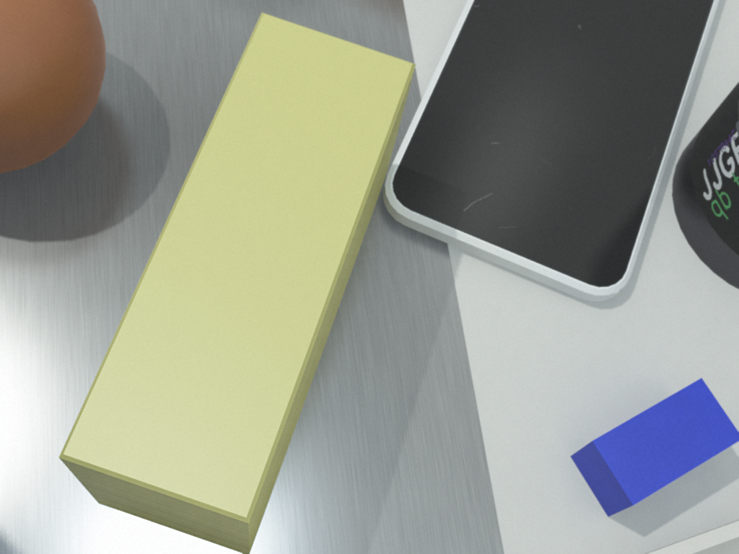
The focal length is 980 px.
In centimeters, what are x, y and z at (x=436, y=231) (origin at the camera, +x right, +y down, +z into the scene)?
(2.0, -1.3, 28.7)

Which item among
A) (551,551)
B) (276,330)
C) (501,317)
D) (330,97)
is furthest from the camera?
(501,317)

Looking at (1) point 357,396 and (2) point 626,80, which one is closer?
(1) point 357,396

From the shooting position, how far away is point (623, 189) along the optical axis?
0.297 meters

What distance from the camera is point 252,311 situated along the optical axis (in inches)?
8.49

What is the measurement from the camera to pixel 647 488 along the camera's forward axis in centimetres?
25.2

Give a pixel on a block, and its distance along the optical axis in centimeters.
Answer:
(655, 447), 25.6 centimeters

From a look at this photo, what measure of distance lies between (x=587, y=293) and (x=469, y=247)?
3.7 centimetres

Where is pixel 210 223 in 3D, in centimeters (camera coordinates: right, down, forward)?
(-3.6, -1.2, 22.2)

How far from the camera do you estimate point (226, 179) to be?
22.7 centimetres

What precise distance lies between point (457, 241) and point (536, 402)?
0.052 metres

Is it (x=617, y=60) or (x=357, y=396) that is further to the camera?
(x=617, y=60)

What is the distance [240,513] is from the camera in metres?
0.199

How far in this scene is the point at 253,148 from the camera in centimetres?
23.1

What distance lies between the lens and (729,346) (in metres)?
0.291

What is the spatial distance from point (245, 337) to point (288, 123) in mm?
55

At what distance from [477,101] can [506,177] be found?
27 mm

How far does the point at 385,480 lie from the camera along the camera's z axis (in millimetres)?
264
